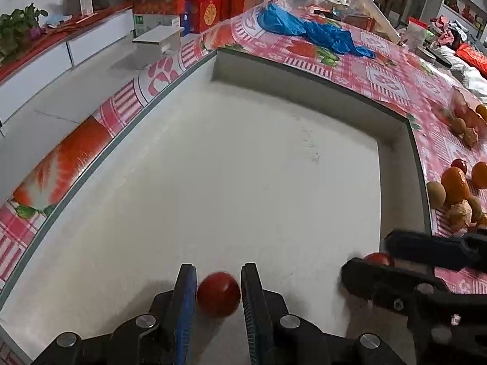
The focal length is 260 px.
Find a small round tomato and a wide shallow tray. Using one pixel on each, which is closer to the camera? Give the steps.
Small round tomato: pixel (218, 294), depth: about 11.9 cm
Wide shallow tray: pixel (392, 135), depth: about 22.2 cm
Compare the depths: 11.9 < 22.2
Closer: small round tomato
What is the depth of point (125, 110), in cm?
18.9
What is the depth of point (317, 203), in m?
0.18
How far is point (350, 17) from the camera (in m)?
0.62
